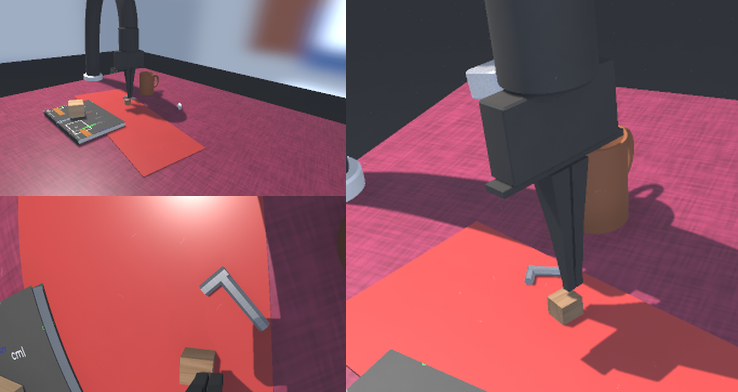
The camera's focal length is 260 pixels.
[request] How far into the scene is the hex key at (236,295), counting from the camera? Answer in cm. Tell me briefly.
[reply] Somewhere near 15.8 centimeters.
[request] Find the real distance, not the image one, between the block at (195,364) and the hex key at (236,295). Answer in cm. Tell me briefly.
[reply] Best guess: 5.1 centimeters.
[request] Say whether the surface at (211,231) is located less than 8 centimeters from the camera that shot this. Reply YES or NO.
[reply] NO
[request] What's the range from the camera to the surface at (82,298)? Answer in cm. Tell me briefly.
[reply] Looks like 19.4 centimeters.
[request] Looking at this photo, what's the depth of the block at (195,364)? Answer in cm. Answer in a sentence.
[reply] It's about 16.1 centimeters away.
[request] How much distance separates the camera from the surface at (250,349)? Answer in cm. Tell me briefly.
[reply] Depth: 16.9 centimeters.
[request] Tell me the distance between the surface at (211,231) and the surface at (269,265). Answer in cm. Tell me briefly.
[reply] Roughly 4.4 centimeters.
